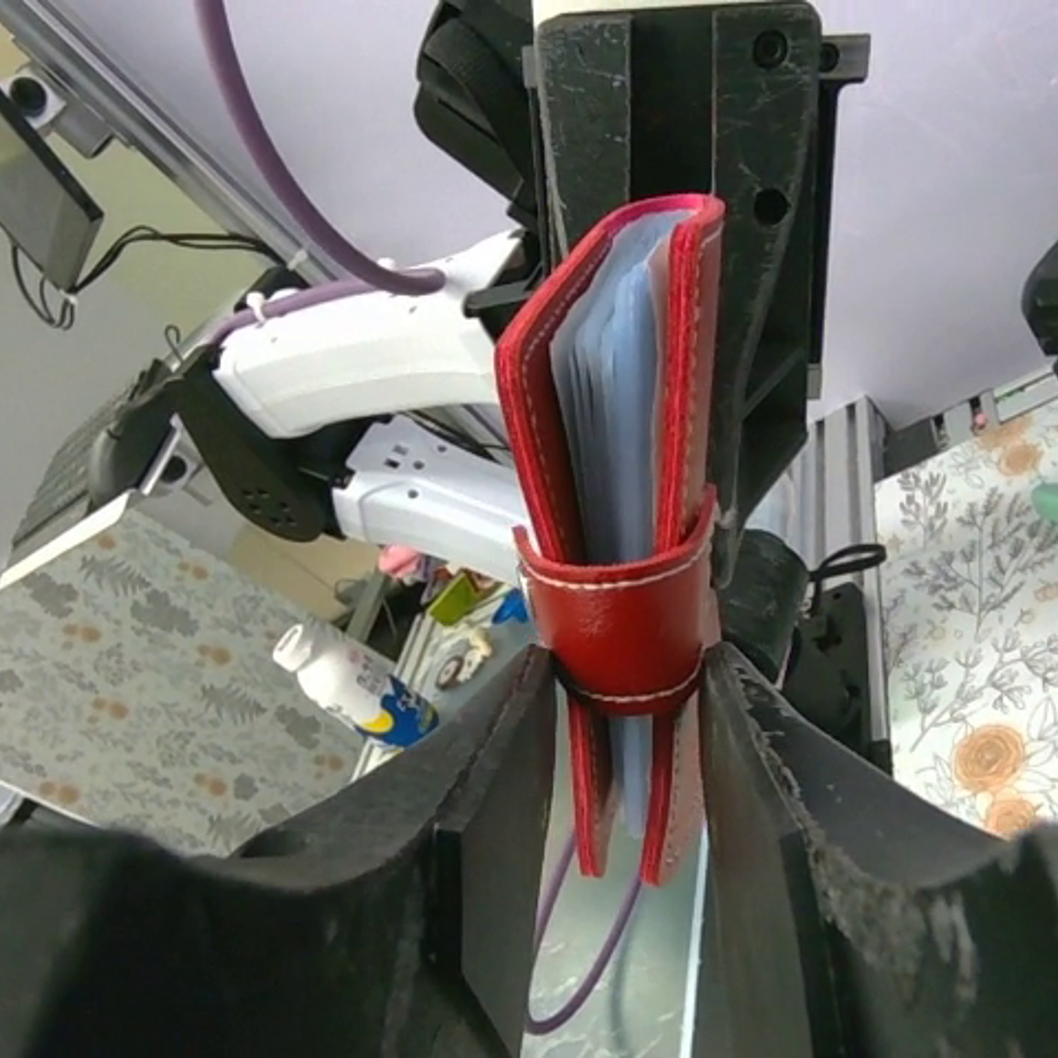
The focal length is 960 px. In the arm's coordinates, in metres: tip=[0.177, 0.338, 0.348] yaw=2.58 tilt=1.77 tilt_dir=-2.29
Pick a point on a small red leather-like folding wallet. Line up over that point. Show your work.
Small red leather-like folding wallet: at (624, 616)
Spot straight below the gripper: right of the image
Error right in the image: about 0.010 m, ignoring height (the point only appears left of the landing spot because of the viewpoint)
Error up in the image: about -0.010 m
Image right, in the arm's axes = (cos(yaw), sin(yaw)) = (cos(2.58), sin(2.58)) = (-0.846, 0.533)
Image up, in the arm's axes = (-sin(yaw), cos(yaw)) = (-0.533, -0.846)
Move = error right * image right + error up * image up = 0.010 * (-0.846, 0.533) + (-0.010) * (-0.533, -0.846) = (-0.003, 0.014) m
Target = tip + move = (0.177, 0.338) + (-0.003, 0.014) = (0.174, 0.352) m
Length of the move = sqrt((-0.003)^2 + 0.014^2) = 0.014 m
Lined up before the move (within 0.02 m)? 0.014 < 0.02, so yes
